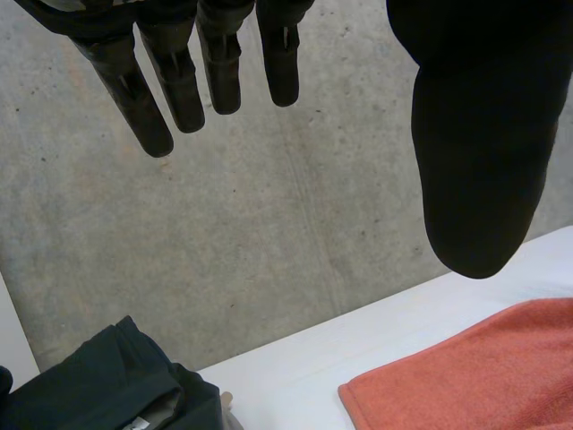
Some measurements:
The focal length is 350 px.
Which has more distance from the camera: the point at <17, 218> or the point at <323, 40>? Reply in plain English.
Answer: Ranking the point at <323, 40> and the point at <17, 218> by depth, the farther comes out as the point at <323, 40>.
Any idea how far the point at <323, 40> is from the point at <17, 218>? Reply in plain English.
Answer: The distance separating the point at <323, 40> and the point at <17, 218> is roughly 67.1 cm.
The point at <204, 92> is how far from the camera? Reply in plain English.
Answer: In this image, the depth of the point at <204, 92> is roughly 67.4 cm.
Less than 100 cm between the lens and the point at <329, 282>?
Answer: yes
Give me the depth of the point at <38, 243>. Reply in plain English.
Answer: The estimated depth of the point at <38, 243> from the camera is 62.6 cm.
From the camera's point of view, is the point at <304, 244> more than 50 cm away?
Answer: yes
